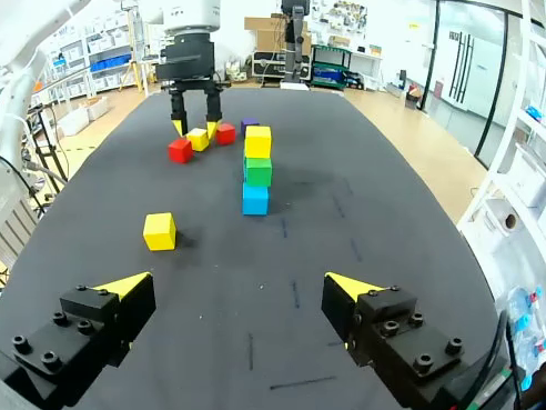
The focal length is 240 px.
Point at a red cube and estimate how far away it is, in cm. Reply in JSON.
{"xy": [179, 149], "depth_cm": 37.3}
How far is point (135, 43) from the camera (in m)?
3.271
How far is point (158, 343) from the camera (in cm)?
17.0
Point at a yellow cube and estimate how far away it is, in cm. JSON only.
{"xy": [159, 227], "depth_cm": 24.0}
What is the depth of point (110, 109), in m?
2.970
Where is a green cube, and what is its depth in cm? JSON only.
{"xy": [258, 168], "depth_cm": 27.5}
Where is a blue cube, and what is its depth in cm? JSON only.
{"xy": [255, 197], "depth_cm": 28.2}
